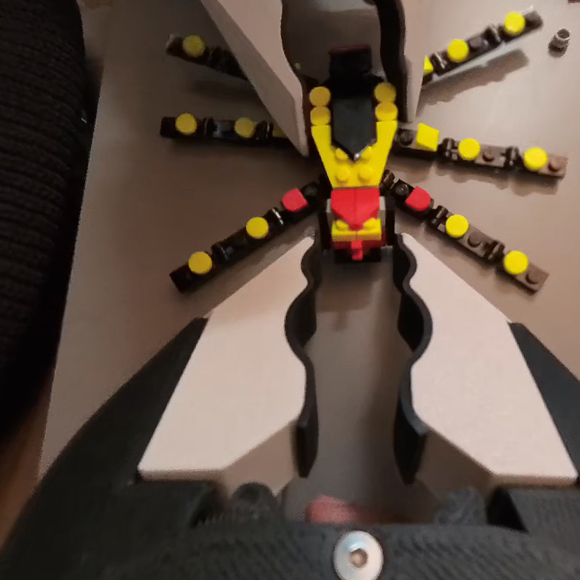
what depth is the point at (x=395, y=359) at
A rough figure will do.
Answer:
Estimated at 14 cm.
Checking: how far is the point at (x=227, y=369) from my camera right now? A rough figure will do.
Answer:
Estimated at 8 cm.
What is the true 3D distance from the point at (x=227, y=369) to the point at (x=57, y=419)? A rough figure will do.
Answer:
roughly 11 cm
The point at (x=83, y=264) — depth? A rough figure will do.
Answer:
About 18 cm.
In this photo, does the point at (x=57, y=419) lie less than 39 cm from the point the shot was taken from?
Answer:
yes
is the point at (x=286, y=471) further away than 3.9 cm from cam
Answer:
yes
